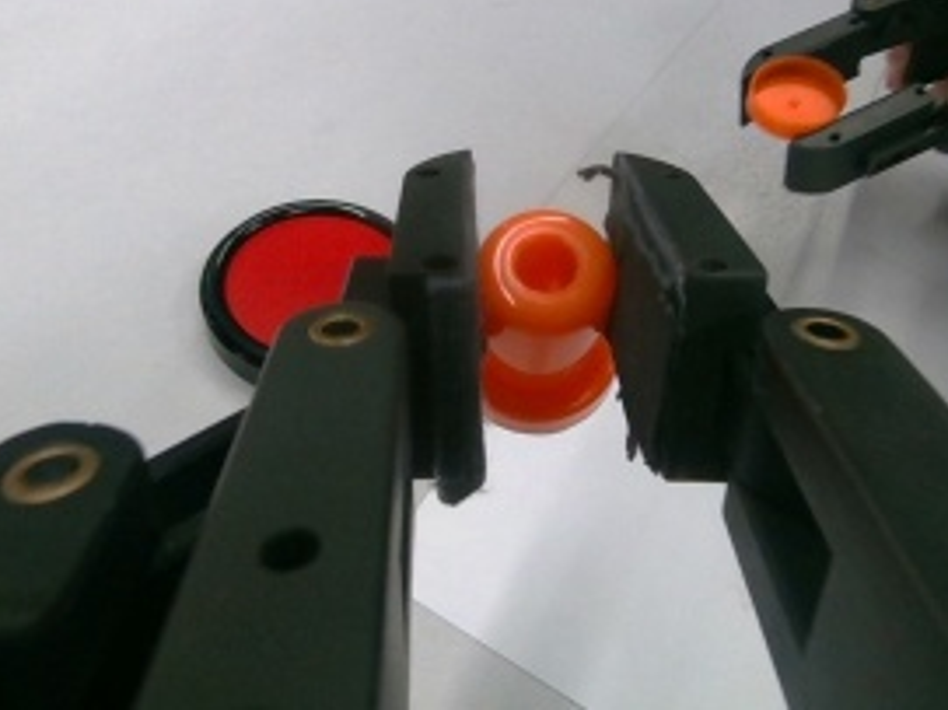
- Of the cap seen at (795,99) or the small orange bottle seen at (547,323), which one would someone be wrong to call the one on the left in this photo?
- the cap
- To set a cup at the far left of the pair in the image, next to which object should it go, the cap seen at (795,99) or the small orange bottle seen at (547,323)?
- the small orange bottle
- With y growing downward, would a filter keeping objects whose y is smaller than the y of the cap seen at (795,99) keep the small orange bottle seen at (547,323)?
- no
